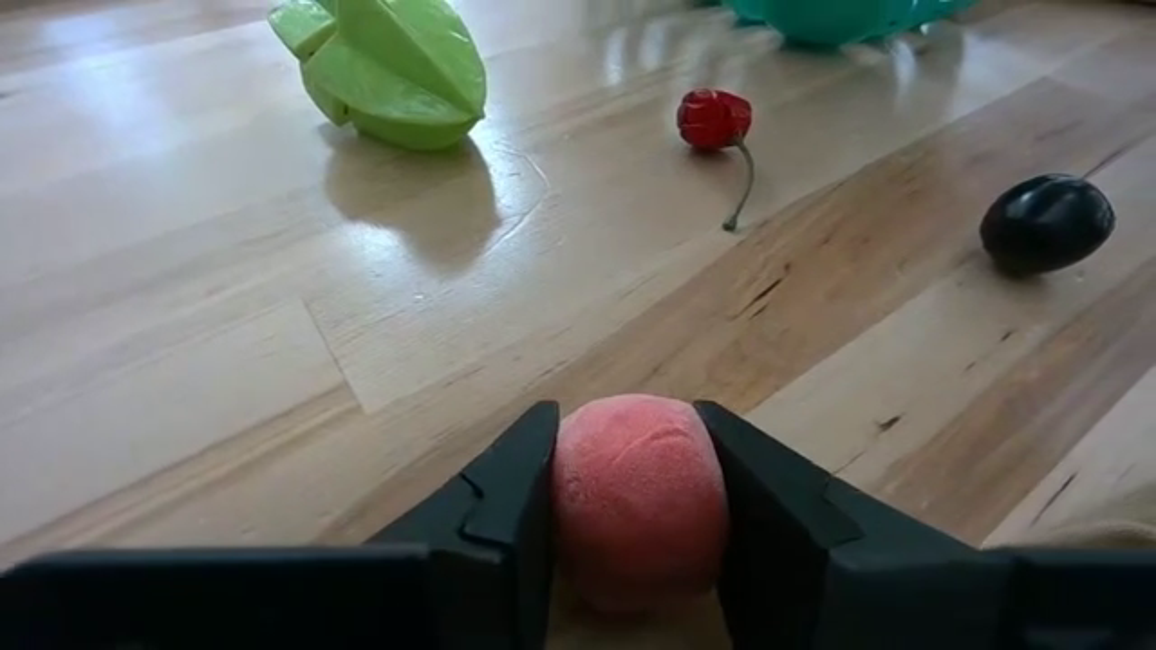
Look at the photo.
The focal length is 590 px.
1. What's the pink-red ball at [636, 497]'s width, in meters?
approx. 0.024 meters
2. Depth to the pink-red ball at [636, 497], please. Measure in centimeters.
approx. 7.9 centimeters
